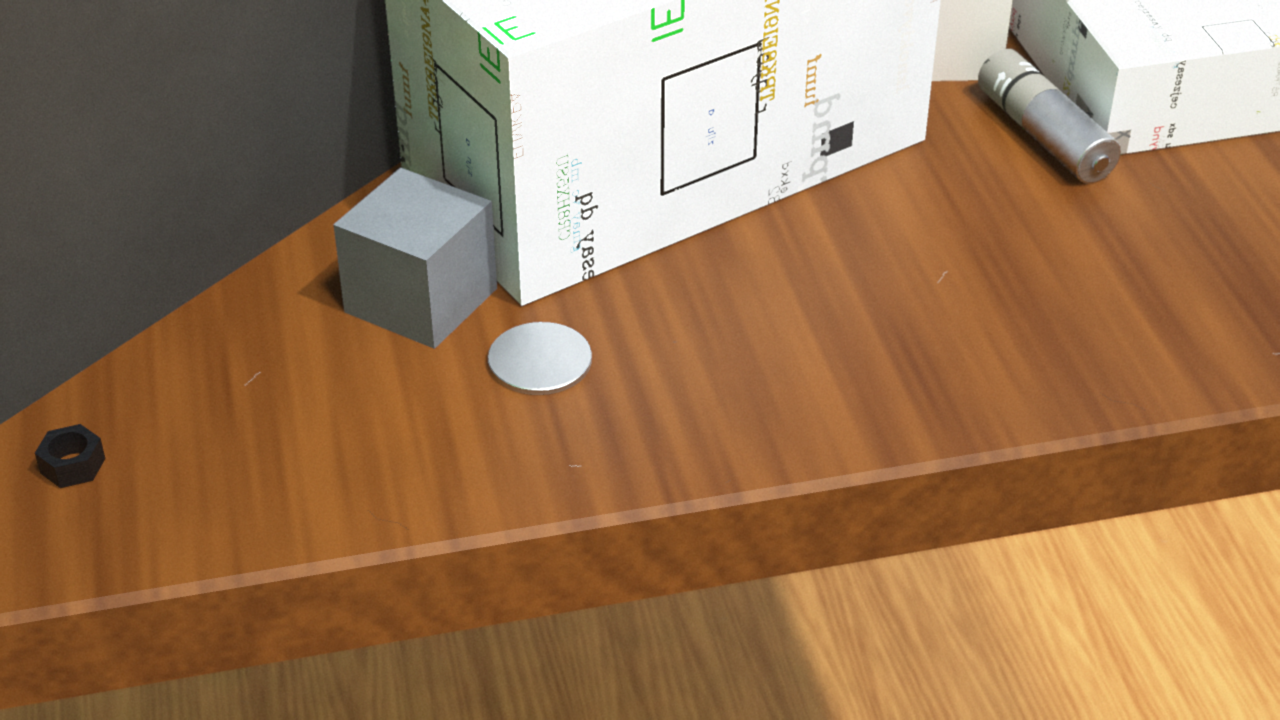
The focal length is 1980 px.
- Say the depth of the coin.
- roughly 0.480 m
- will need to grip the coin, how wide is it
- roughly 0.025 m
- How far from the battery at <1049, 116> is the cube at <416, 257>?
- roughly 0.184 m
- how wide the nut is?
- roughly 0.015 m
- When you look at this photo, can you tell me which of the two, the nut or the battery, is positioned farther away from the camera that took it?
- the battery
- Planning a pinch grasp on the battery: how wide is it?
- roughly 0.014 m
